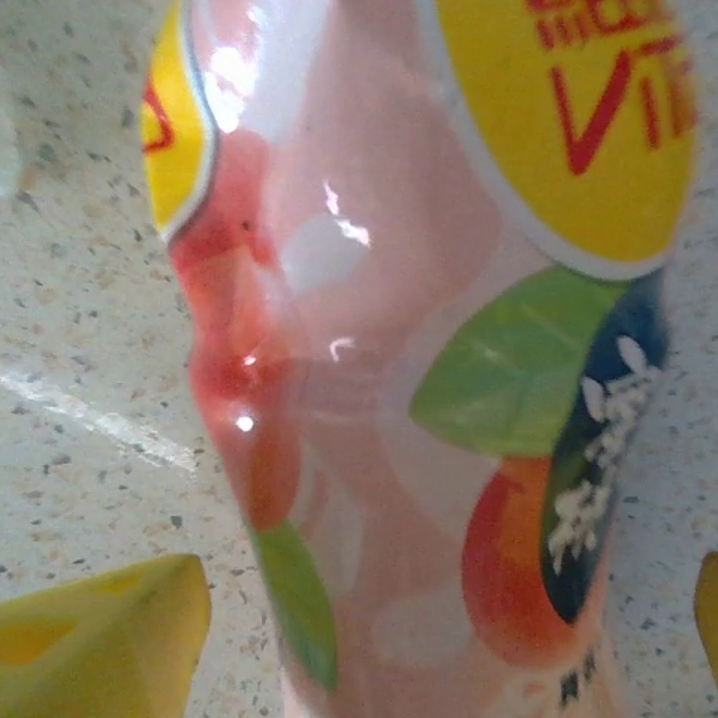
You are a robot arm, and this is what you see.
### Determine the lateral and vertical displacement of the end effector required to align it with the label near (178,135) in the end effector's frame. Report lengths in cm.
3.0 left, 6.7 up

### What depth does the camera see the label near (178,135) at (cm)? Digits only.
6.4

